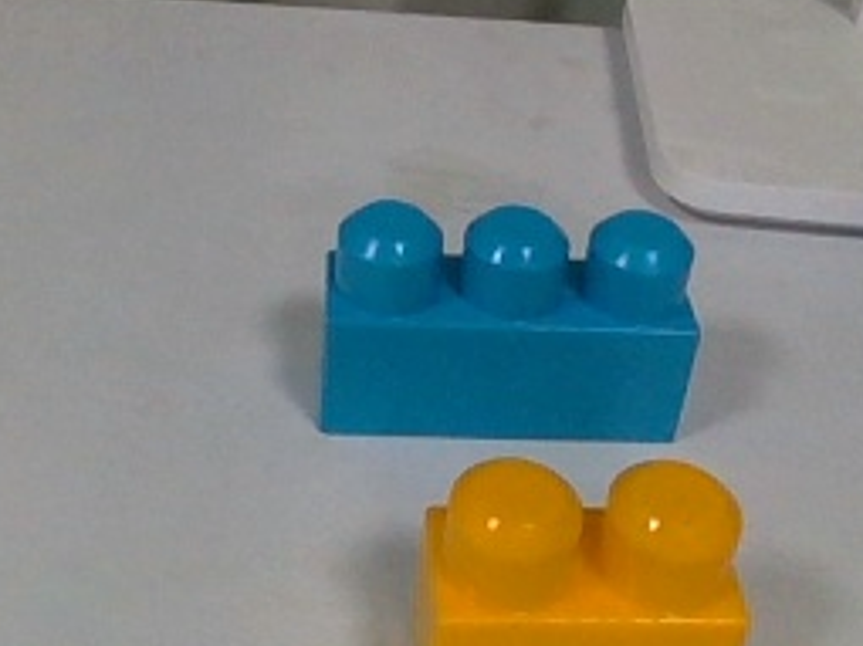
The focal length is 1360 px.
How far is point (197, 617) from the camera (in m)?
0.308
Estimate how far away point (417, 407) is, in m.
0.356
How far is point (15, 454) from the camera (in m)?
0.350
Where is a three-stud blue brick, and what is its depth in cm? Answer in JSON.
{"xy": [505, 339], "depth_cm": 34.3}
